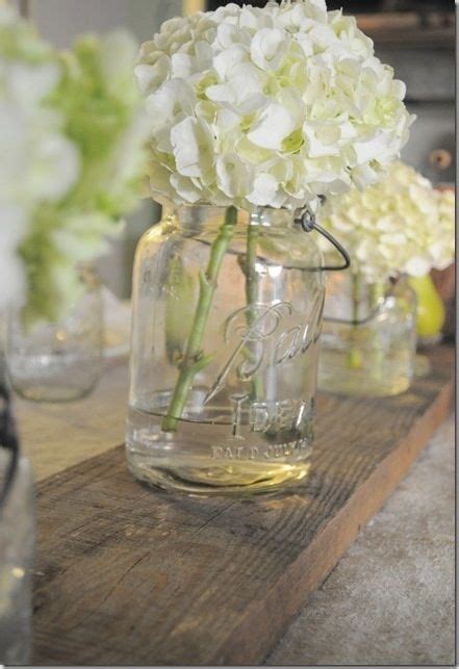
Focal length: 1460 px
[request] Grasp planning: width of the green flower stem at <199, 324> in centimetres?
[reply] Roughly 0.8 cm.
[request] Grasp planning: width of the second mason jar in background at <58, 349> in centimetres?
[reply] Roughly 9.4 cm.
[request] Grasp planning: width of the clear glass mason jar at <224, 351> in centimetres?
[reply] Roughly 11.0 cm.
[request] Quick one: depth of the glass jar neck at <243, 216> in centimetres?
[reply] Roughly 87.1 cm.
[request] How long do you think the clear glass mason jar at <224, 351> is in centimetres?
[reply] Roughly 17.2 cm.
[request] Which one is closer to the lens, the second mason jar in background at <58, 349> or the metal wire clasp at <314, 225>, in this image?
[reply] The metal wire clasp.
